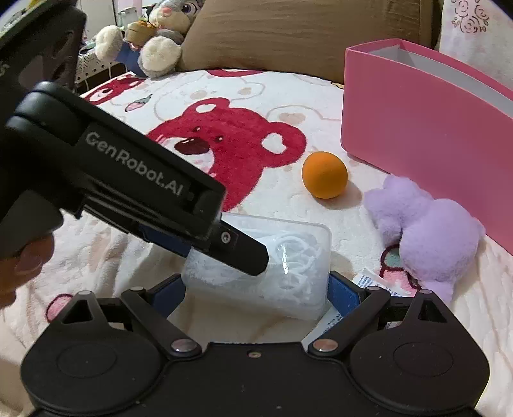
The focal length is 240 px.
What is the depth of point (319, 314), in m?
0.12
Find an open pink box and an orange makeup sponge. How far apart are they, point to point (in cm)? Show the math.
Open pink box: at (426, 128), depth: about 14.4 cm
Orange makeup sponge: at (324, 175), depth: about 18.6 cm
Offset across the image: about 9.0 cm
Depth offset = 18.6 - 14.4 = 4.2 cm
Distance = sqrt(offset across the image^2 + depth offset^2) = sqrt(9.0^2 + 4.2^2) = 9.9 cm
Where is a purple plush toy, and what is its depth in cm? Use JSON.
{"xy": [430, 234], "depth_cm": 12.8}
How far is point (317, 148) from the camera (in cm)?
24.7
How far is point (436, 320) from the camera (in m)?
0.06
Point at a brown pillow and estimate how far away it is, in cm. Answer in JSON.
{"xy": [289, 32], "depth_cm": 33.5}
